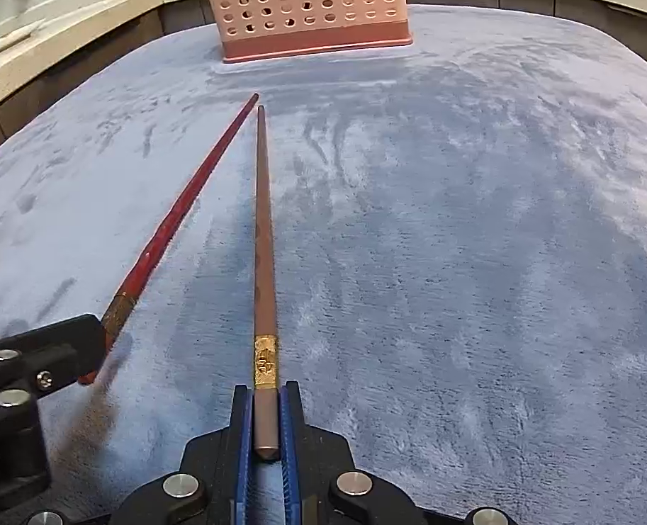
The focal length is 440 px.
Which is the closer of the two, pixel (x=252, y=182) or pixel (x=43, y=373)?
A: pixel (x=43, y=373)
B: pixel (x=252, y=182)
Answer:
A
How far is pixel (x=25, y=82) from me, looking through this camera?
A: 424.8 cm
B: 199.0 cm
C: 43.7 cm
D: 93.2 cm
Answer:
C
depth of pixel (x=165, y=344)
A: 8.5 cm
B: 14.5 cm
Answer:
B
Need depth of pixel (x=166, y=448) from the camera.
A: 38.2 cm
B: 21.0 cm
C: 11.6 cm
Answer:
C
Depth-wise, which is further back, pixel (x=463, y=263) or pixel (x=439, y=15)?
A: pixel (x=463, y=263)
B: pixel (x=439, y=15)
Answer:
B
